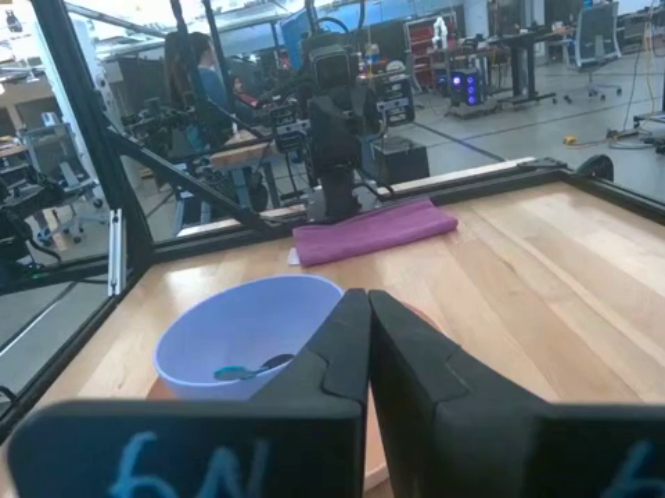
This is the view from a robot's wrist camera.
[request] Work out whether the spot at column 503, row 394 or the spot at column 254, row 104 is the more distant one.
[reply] the spot at column 254, row 104
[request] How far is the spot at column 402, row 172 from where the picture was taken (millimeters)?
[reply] roughly 2304 millimeters
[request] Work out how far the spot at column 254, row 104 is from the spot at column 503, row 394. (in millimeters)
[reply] roughly 2468 millimeters
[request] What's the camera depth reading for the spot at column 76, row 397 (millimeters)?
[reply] roughly 435 millimeters
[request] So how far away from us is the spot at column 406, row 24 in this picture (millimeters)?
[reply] roughly 4118 millimeters
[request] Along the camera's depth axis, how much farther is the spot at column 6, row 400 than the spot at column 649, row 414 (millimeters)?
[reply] roughly 414 millimeters
